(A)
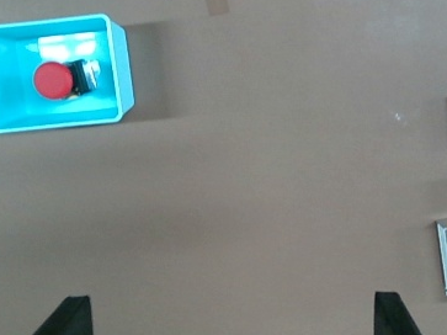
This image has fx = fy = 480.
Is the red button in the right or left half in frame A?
left
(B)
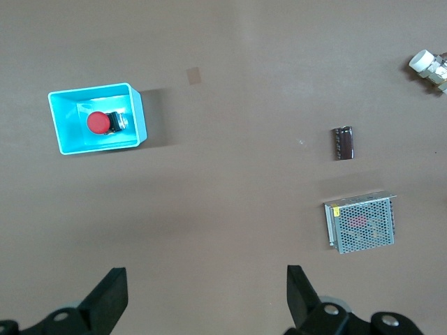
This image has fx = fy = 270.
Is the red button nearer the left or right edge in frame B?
left
